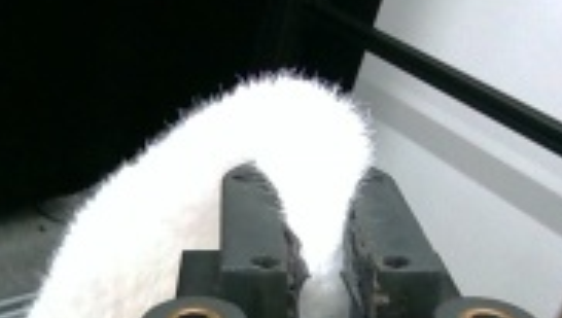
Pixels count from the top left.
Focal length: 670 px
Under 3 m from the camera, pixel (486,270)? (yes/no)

Yes

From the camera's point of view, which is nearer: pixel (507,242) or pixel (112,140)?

pixel (507,242)

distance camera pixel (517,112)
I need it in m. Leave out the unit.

1.09

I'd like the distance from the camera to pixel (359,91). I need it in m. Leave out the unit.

1.73

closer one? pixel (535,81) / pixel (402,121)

pixel (535,81)

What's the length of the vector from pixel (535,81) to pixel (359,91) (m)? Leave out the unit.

0.48

